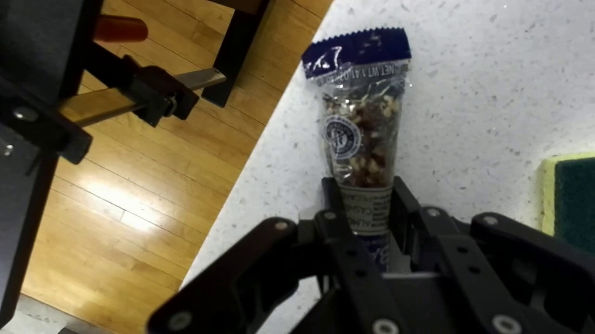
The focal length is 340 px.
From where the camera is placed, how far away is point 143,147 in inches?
44.09

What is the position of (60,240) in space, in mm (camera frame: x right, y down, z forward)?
(-899, 289, 1270)

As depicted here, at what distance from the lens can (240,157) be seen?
1.104 meters

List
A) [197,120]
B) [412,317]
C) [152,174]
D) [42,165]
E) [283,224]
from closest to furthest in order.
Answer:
[412,317]
[283,224]
[42,165]
[197,120]
[152,174]

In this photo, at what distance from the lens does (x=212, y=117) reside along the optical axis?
1067 millimetres

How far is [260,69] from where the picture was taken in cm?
100.5

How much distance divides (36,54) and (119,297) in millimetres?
1446

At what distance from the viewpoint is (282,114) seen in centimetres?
16.4

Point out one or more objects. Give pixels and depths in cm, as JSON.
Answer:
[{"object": "wrapper", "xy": [360, 125], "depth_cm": 14.0}]

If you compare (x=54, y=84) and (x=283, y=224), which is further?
(x=54, y=84)

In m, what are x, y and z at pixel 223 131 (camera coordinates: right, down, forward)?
(-0.246, -0.099, 1.079)

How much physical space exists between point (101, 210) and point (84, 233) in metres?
0.128

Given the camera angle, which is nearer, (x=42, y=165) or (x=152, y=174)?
(x=42, y=165)

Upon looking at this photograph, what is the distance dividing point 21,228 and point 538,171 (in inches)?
11.14

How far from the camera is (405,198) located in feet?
0.471

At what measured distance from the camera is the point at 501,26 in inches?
5.69

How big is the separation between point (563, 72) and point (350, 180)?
0.343 feet

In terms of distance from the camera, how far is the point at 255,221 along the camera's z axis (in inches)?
7.33
